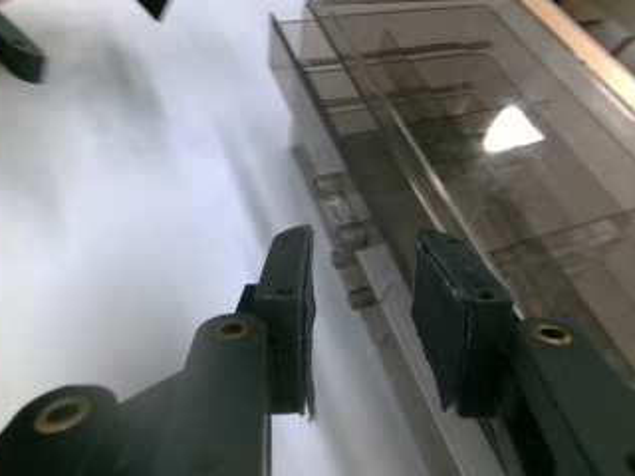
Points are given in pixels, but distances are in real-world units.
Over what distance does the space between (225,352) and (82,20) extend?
15.71 inches

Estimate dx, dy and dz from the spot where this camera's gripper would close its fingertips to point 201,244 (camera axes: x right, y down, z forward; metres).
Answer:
(-0.079, -0.002, 0.143)

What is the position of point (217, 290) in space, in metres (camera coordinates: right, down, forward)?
(-0.055, 0.029, 0.240)

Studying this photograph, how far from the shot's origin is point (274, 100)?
33.0cm

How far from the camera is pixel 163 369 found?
0.214 m

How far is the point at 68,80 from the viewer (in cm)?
31.9

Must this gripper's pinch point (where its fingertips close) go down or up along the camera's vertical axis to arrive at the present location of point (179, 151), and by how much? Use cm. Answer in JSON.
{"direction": "up", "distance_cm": 6.5}

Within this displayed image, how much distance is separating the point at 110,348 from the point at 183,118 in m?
0.169

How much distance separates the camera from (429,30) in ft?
0.804

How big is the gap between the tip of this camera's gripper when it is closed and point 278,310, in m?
0.042

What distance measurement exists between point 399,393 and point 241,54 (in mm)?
288

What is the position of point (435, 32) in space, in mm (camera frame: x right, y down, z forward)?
(68, -118, 245)

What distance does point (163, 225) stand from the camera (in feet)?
0.853

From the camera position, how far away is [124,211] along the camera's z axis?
0.263m

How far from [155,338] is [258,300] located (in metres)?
0.170

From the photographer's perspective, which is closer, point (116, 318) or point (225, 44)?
point (116, 318)

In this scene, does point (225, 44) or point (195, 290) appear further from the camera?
point (225, 44)

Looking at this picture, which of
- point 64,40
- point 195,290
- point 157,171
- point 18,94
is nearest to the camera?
point 195,290

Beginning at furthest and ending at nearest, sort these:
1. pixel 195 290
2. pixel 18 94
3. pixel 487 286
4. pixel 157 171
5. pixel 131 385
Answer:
pixel 18 94, pixel 157 171, pixel 195 290, pixel 131 385, pixel 487 286

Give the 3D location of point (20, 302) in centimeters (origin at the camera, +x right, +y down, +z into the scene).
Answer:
(-15.4, 3.4, 22.6)

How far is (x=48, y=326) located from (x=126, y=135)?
0.137 m

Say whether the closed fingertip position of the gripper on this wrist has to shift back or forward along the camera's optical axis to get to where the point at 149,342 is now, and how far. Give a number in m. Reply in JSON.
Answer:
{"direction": "forward", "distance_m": 0.109}

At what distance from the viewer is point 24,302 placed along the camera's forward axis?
0.226 metres

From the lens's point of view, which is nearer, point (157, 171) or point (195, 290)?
point (195, 290)

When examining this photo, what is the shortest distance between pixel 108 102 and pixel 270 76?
12.2cm

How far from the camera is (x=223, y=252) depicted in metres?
0.253

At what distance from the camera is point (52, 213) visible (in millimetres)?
257
